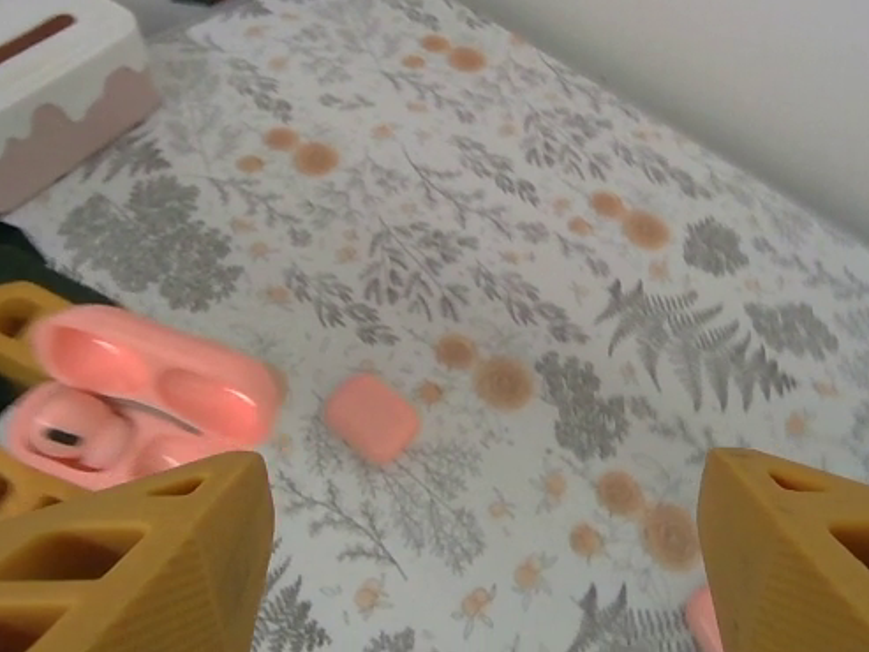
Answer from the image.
To find the pink case near (124, 369) in a copy of this photo rotated 180 degrees, should you look on the left or right?
=> right
Would a gripper entering from the left border of the photo reach the pink case near (124, 369) sooner than one entering from the right border?
=> yes
